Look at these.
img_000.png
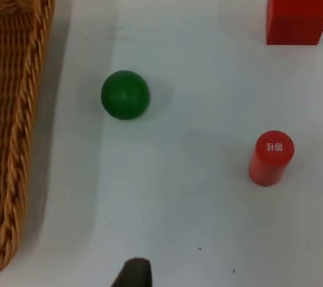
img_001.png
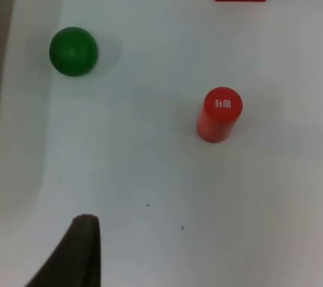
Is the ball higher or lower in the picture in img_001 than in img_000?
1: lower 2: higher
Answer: 2
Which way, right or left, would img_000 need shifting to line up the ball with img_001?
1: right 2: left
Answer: 2
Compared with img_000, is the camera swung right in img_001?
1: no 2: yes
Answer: 2
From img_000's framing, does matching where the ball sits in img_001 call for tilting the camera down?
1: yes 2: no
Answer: 1
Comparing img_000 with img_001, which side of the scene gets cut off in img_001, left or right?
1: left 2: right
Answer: 1
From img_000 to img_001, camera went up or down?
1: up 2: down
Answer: 2
